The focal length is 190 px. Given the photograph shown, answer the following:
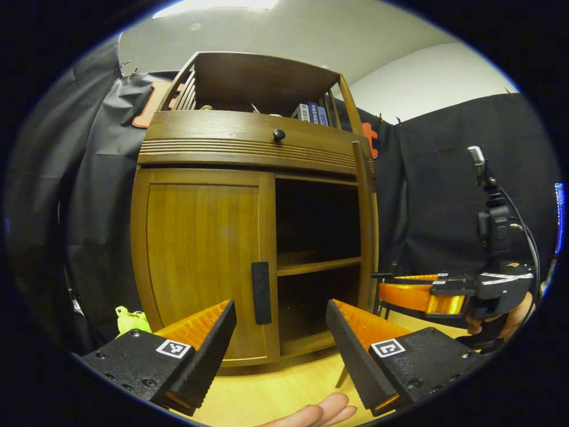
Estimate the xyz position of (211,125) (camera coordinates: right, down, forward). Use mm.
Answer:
(-145, -201, 322)

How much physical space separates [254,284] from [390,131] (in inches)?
53.87

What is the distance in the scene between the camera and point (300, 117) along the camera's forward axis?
0.64 m

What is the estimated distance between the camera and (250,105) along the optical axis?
2.364 ft

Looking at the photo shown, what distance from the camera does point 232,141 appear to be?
33.1cm

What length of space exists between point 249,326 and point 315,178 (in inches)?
14.70

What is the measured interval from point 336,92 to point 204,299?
106.0cm

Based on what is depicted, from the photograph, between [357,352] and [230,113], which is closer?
[357,352]

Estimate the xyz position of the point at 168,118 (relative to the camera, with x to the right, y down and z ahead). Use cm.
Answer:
(-23.7, -22.5, 29.1)

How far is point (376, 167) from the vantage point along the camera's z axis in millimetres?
975

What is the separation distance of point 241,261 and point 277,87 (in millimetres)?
763

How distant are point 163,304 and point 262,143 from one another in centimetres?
39.9

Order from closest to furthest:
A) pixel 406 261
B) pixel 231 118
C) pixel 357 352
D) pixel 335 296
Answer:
pixel 357 352 < pixel 231 118 < pixel 335 296 < pixel 406 261

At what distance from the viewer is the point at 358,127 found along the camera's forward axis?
49.2 centimetres

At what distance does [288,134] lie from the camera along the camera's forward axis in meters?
0.38

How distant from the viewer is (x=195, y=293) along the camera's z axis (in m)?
0.28

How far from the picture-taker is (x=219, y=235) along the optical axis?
30.8 cm

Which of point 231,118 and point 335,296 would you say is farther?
point 335,296

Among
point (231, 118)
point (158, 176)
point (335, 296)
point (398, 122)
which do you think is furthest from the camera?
point (398, 122)

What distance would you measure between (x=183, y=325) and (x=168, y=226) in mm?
239

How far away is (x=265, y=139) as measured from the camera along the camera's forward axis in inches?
13.98

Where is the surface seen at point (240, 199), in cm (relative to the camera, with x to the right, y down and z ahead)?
(-7.7, -2.8, 32.8)

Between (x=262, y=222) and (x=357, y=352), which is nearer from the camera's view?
(x=357, y=352)
